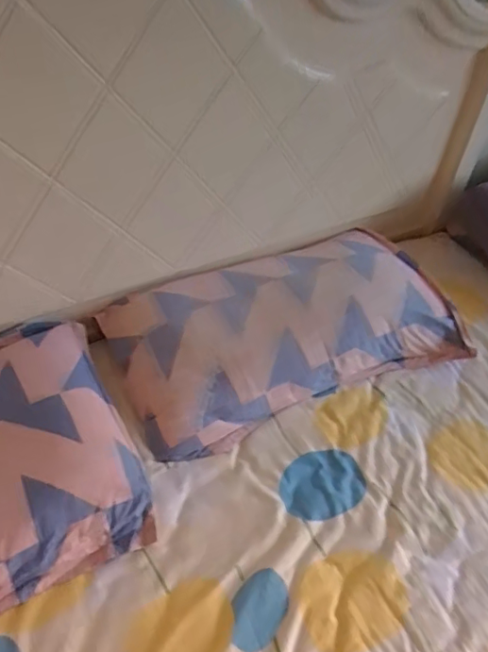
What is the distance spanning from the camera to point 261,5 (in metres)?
0.827

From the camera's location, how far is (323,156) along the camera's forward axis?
110.9 cm

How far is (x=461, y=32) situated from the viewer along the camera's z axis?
3.420 ft

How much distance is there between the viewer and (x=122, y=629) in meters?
0.764

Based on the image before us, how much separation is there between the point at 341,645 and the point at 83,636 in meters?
0.349

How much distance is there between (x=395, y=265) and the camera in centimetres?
119.8

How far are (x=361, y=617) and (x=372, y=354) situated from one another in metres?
0.455

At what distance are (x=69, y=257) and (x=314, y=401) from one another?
20.34 inches

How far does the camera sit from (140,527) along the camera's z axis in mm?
842

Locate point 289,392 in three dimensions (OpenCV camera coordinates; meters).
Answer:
(0.082, 0.121, 1.020)

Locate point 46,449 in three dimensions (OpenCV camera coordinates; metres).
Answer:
(-0.297, 0.186, 0.845)

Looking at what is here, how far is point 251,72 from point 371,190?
430 millimetres

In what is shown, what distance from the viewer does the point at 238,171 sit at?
1.052 m

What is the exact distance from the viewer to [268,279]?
1.102 metres

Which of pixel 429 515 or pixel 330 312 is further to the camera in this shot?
pixel 330 312

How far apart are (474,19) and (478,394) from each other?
0.698 m

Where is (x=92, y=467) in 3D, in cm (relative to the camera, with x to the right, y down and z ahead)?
(-22.7, 21.3, 84.4)

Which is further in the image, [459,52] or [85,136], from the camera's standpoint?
[459,52]

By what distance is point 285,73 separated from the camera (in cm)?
93.7

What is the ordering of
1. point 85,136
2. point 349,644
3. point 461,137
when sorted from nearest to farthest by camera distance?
point 349,644 → point 85,136 → point 461,137

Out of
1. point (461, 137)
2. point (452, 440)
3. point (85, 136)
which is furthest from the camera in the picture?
point (461, 137)

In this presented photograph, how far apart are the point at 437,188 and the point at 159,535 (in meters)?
1.015

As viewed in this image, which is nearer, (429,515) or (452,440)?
(429,515)
